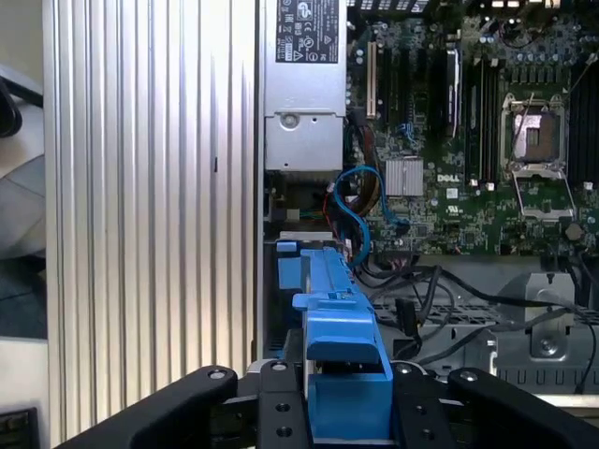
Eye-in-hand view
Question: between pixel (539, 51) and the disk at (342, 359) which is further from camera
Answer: pixel (539, 51)

